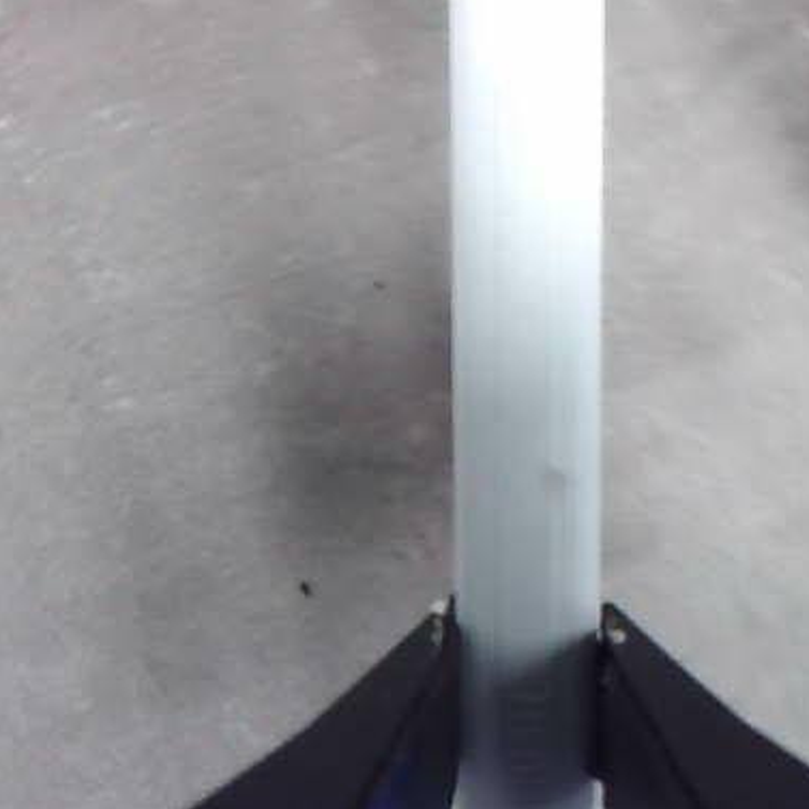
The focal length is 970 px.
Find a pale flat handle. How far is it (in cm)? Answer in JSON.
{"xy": [526, 355], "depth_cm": 11.0}
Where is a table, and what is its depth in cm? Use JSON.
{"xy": [84, 312], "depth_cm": 36.1}
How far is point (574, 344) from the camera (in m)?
0.110
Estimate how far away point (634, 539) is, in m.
0.347
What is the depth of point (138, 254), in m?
0.372
